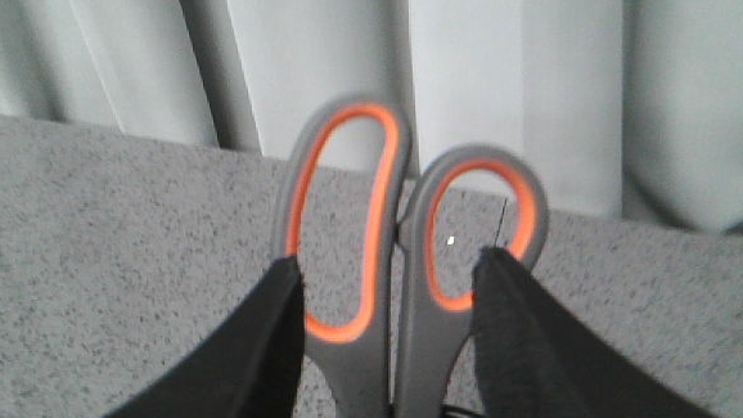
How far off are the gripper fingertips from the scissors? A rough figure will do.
58 mm.
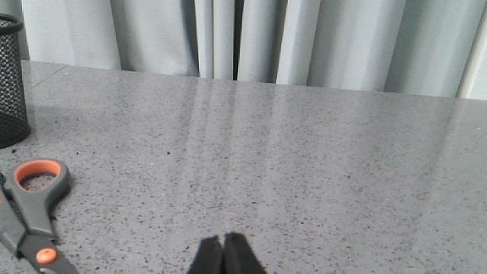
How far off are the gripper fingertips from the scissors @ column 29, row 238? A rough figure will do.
164 mm.
